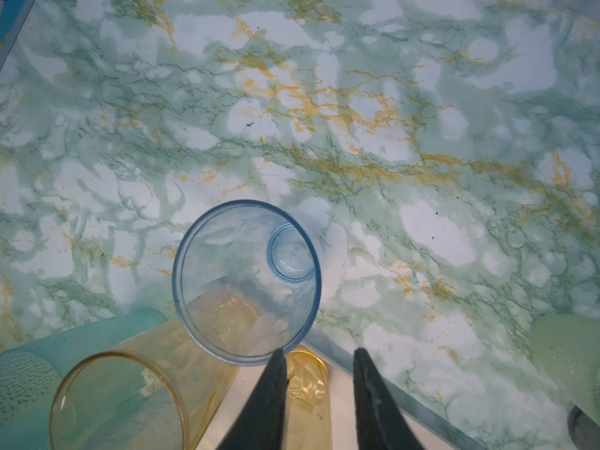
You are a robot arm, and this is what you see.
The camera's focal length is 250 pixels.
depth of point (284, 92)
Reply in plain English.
Maybe 28.4 cm.
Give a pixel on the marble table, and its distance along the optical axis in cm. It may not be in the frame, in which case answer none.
(444, 116), 25.7 cm
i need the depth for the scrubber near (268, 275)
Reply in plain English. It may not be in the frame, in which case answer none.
none
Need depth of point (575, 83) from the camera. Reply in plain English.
Maybe 23.7 cm.
